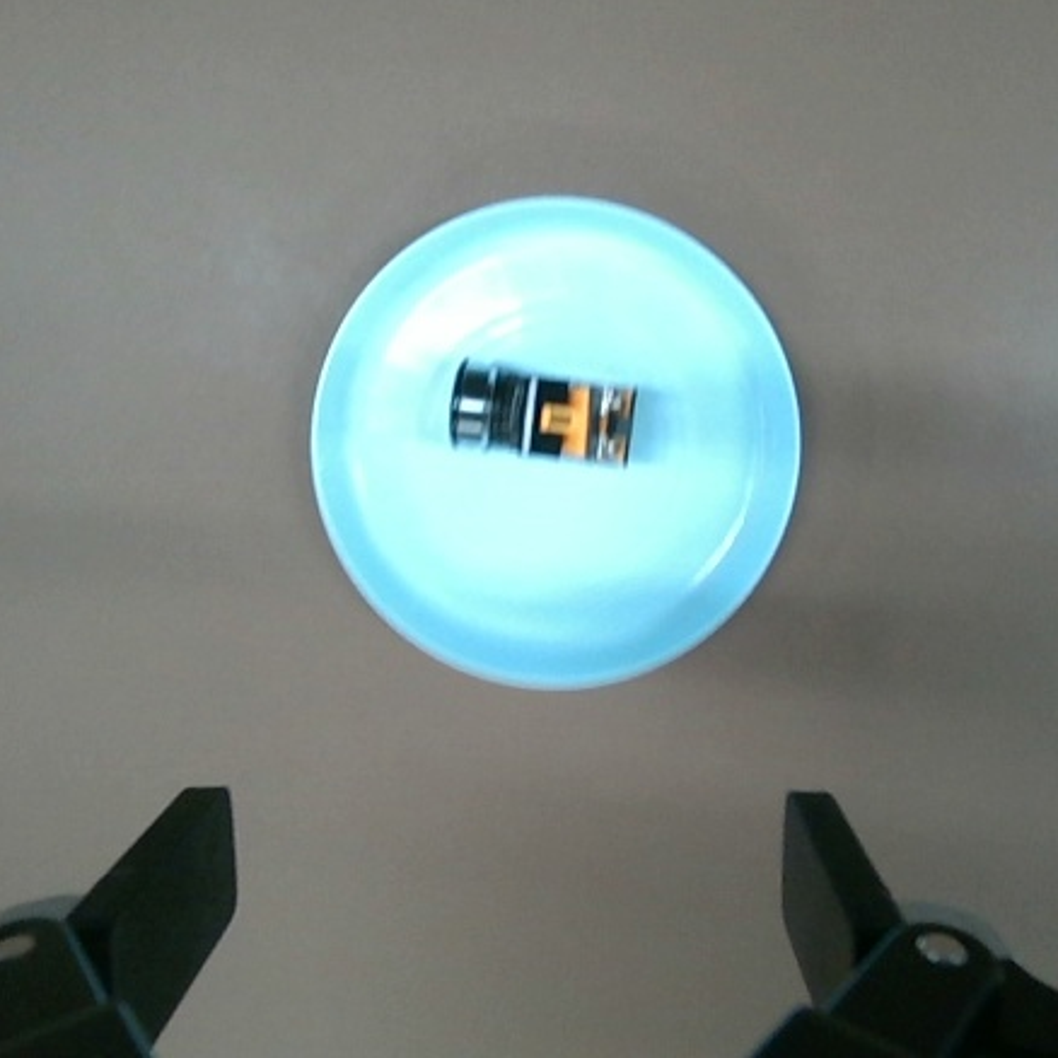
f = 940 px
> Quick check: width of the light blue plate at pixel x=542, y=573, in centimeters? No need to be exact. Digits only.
19
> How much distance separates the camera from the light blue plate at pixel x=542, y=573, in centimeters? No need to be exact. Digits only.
38
